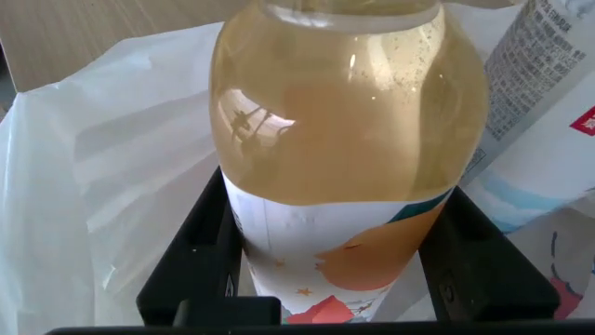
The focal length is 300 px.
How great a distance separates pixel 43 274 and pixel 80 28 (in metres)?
0.213

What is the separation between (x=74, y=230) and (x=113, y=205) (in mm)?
24

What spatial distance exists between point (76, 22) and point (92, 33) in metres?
0.023

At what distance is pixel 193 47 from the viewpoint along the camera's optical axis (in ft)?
0.788

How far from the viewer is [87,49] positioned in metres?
0.248

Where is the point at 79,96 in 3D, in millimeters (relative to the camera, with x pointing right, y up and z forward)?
(-153, 50, 212)

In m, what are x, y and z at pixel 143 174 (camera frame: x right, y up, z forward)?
(-0.098, -0.005, 0.193)

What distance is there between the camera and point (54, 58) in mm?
242

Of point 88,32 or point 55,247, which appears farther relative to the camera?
point 88,32

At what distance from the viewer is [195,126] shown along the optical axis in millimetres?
210

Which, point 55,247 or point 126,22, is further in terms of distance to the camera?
point 126,22

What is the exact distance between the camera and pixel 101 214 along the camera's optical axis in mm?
187

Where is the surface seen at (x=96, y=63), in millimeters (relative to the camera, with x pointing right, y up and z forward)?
(-158, 81, 237)

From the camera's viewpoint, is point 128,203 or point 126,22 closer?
point 128,203

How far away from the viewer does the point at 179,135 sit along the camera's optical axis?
0.206m

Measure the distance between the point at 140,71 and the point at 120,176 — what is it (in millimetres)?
89

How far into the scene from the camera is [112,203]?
7.46 inches

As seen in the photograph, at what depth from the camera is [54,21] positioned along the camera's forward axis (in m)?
0.266

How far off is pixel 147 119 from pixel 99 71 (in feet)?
0.206

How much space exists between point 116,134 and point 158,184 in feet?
0.158

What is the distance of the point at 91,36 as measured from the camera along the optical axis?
0.843 feet
